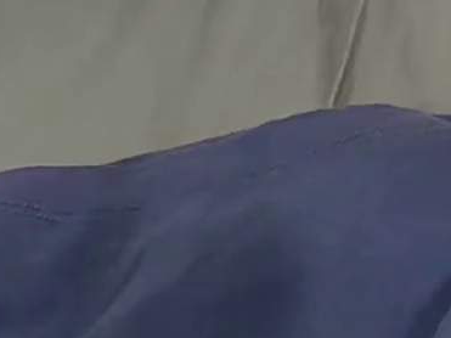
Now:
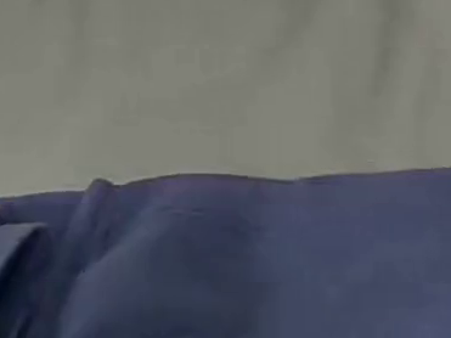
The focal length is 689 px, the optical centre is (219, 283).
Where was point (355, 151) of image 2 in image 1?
[172, 130]
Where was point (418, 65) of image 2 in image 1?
[237, 40]
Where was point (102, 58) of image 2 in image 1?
out of view
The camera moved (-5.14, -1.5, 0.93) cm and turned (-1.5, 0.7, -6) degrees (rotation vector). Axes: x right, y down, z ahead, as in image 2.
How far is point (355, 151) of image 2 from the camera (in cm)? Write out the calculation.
Match in image 1: (172, 130)
Lens distortion: small
Without the rotation = (172, 130) rotated by (1.5, -0.7, 6) degrees = (181, 106)
Disparity in x = 181 - 355 = -174 px
Pixels from centre = 181 - 219 = -38 px
Depth = (focal length * move right - pixels from centre * move ahead) / disparity = (689 * (-5.14) - (-38) * 0.93) / (-174) = (-3541.46 - (-35.34)) / (-174) = -3506.12 / (-174) = 20.2 cm
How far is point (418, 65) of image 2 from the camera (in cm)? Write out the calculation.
Match in image 1: (237, 40)
Lens distortion: too large to triangulate
Estimated depth: about 20.6 cm
